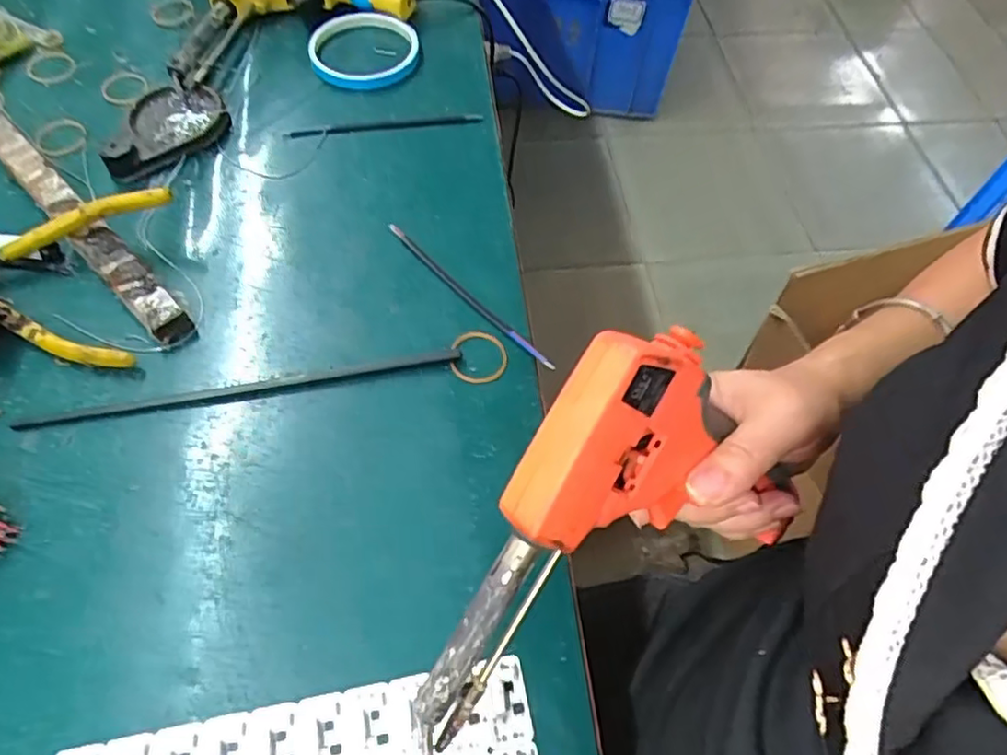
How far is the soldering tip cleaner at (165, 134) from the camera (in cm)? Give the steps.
Edges: (101, 159), (222, 98)
Actual span ≈ 9.3 cm
Span in pixels = √((222 − 101)² + (159 − 98)²) = 136 px
Focal length ≈ 640 px
Depth = focal length × actual span / span in pixels = 640 × 9.3 / 136 = 43.8 cm
